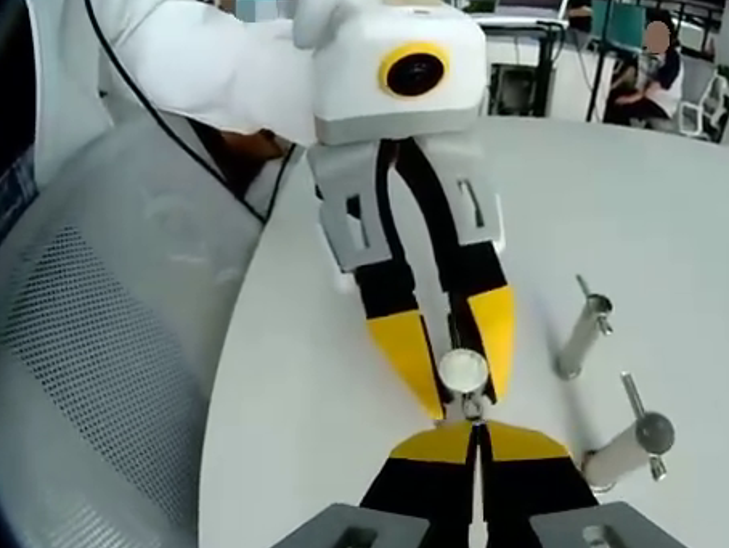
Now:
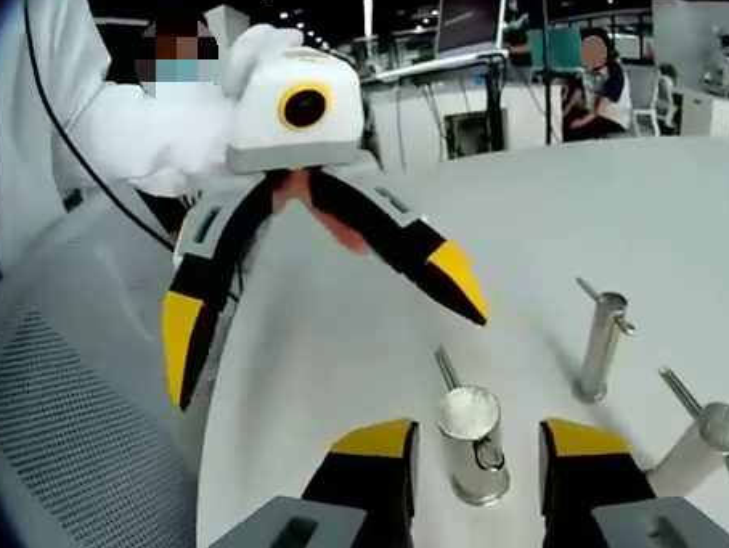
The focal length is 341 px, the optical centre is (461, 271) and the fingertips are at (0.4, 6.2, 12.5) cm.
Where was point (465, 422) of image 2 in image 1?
[459, 376]
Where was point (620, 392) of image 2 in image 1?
[589, 379]
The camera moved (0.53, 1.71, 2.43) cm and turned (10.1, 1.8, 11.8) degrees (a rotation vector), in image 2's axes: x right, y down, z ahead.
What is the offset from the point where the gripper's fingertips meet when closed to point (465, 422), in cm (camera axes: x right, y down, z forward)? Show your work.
In image 1: (459, 376)
Lens distortion: too large to triangulate
Depth by eye ≈ 9.0 cm
Right of the camera ≈ 0.1 cm
Down from the camera ≈ 4.3 cm
From the fingertips = (right, down, depth) − fingertips = (0.1, 4.3, 9.0) − (0.4, 6.2, 12.5) = (-0.3, -1.9, -3.5) cm
Between the fingers? no
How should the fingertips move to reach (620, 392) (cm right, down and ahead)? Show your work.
In image 1: (589, 379)
Lens distortion: too large to triangulate
Depth by eye ≈ 15.8 cm
Right of the camera ≈ 8.4 cm
Down from the camera ≈ 6.4 cm
From the fingertips = (right, down, depth) − fingertips = (8.4, 6.4, 15.8) − (0.4, 6.2, 12.5) = (8.0, 0.2, 3.3) cm
Between the fingers? no
